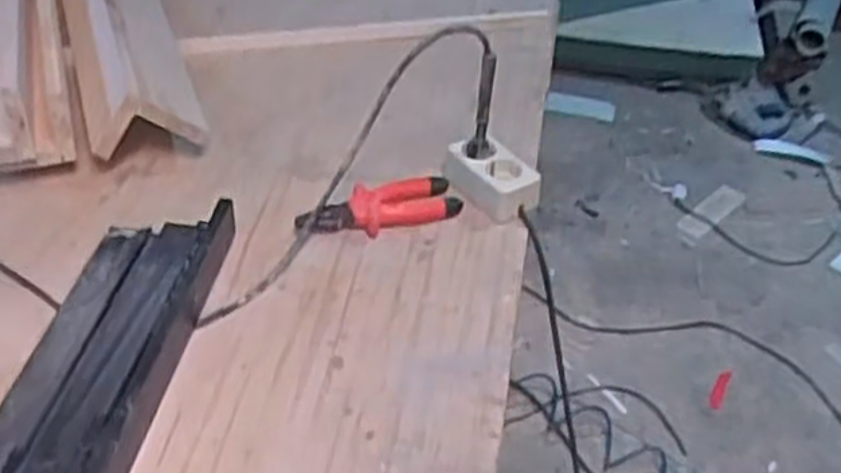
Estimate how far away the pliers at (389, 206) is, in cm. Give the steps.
Edge pixels: (294, 223), (461, 199)
Physical size across the view ~ 17.7 cm
Size in the image = sqrt((461 - 294)**2 + (223 - 199)**2) = 169 px
Focal length ~ 960 px
Distance from the camera = focal length * physical size / size in the image = 960 * 17.7 / 169 = 100.5 cm
